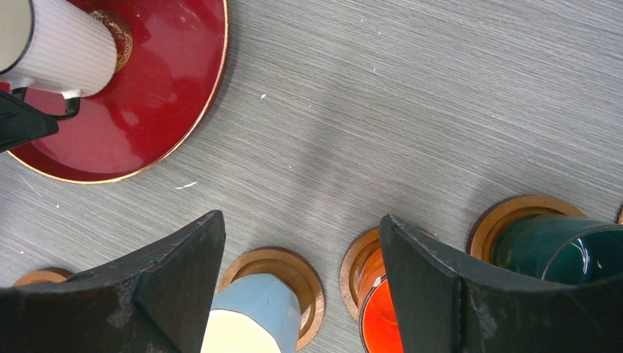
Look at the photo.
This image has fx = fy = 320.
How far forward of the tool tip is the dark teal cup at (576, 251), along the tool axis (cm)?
4.3cm.
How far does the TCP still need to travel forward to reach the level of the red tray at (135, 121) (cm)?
18.3cm.
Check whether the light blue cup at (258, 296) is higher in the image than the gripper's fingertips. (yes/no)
No.
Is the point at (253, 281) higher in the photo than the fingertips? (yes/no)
No.
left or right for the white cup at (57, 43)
Left.
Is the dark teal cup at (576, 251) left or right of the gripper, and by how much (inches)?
9.2in right.
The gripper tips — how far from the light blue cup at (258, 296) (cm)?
12.0cm.
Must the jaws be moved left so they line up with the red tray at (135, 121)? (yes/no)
Yes.
